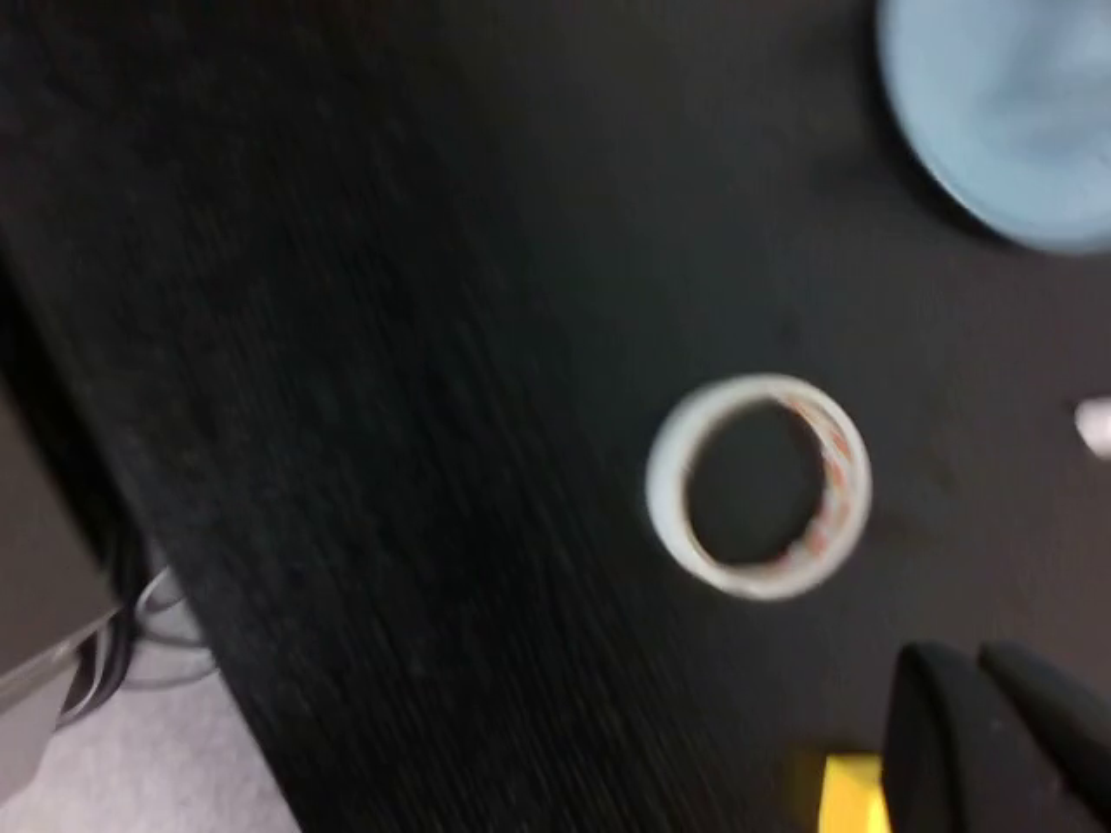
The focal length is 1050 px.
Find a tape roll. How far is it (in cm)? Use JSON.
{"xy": [811, 559], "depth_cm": 46.7}
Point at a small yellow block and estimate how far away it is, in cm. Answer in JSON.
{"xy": [854, 807], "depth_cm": 47.0}
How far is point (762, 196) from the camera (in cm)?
46.4
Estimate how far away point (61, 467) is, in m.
0.993
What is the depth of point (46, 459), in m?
0.957
